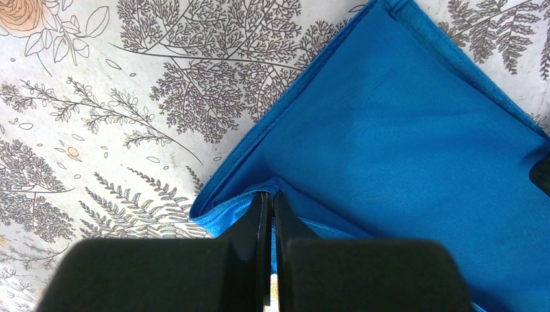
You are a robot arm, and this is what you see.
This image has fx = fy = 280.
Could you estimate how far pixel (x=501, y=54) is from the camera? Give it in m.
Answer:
0.117 m.
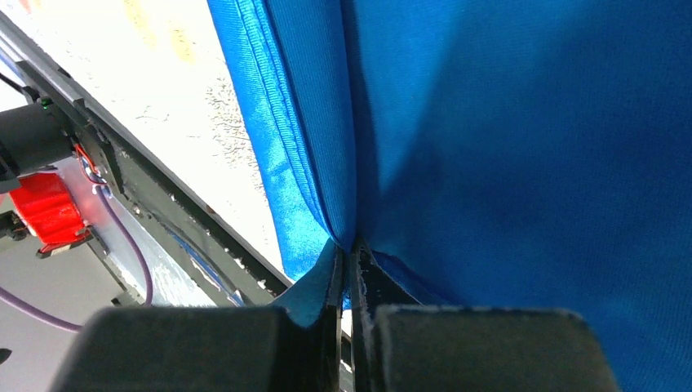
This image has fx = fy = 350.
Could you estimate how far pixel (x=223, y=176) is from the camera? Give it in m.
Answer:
0.218 m.
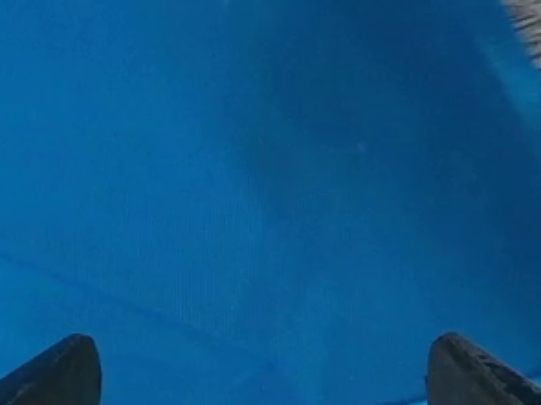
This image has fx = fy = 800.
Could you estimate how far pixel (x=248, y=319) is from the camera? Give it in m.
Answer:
0.229 m.
